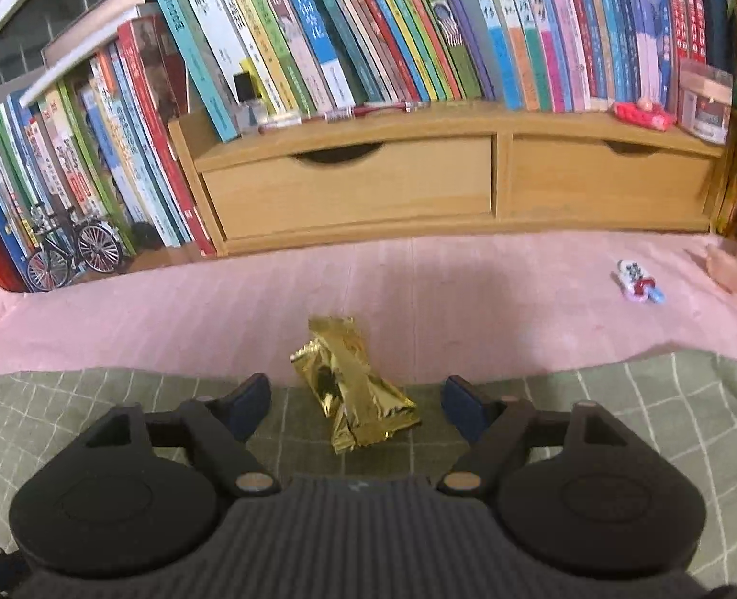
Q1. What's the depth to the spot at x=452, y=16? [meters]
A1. The depth is 0.22 metres.

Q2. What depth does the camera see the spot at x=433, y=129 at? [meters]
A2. Approximately 0.23 metres.

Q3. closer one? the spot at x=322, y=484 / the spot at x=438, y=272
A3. The nearer one is the spot at x=322, y=484.

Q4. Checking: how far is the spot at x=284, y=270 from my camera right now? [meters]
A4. It's roughly 0.26 metres from the lens.

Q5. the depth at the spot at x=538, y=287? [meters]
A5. It's 0.21 metres away.

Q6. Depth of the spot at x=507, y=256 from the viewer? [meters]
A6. Maybe 0.23 metres.

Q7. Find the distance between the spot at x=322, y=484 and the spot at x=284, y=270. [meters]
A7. They're about 0.22 metres apart.

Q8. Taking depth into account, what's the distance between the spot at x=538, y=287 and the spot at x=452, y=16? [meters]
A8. Around 0.22 metres, point to point.

